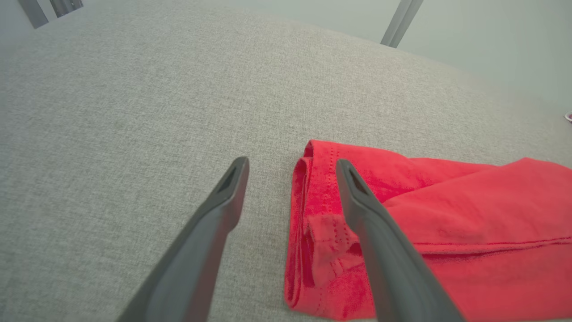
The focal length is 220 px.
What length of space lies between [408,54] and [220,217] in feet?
1.328

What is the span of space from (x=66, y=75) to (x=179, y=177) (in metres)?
0.148

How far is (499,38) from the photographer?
634mm

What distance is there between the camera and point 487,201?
0.451ft

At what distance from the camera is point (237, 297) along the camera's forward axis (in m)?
0.115

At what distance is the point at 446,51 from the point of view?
678mm

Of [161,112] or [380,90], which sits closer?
[161,112]

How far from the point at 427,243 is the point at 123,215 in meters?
0.173

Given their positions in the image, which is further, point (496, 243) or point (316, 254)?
point (496, 243)

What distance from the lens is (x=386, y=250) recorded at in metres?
0.063

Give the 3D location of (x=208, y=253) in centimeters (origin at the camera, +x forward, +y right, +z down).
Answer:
(6.5, -2.3, 3.0)

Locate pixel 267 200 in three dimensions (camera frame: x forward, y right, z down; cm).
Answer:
(14.5, -1.2, 3.1)

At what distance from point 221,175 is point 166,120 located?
0.065m

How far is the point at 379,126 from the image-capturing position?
0.207 metres

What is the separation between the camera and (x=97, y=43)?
21.4cm

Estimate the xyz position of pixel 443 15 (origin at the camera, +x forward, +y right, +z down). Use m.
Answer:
(0.604, 0.450, -0.392)

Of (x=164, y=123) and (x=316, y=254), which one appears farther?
(x=164, y=123)

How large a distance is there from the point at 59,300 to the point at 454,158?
0.967 ft

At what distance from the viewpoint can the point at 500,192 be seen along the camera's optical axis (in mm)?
147

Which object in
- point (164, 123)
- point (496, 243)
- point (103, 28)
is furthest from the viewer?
point (103, 28)

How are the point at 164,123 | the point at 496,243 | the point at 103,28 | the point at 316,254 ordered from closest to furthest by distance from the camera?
the point at 316,254 → the point at 496,243 → the point at 164,123 → the point at 103,28

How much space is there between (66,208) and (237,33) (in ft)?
0.808

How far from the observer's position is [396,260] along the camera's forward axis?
6.0 cm
